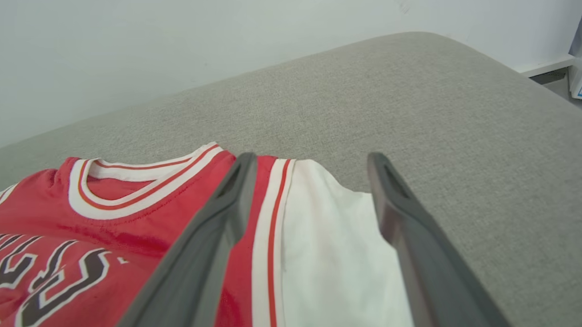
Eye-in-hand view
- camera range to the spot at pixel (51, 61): 54.3 cm
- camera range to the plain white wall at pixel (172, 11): 51.6 cm
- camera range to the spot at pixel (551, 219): 16.7 cm
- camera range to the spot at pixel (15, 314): 12.5 cm
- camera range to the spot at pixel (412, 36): 42.3 cm
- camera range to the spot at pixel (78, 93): 59.2 cm
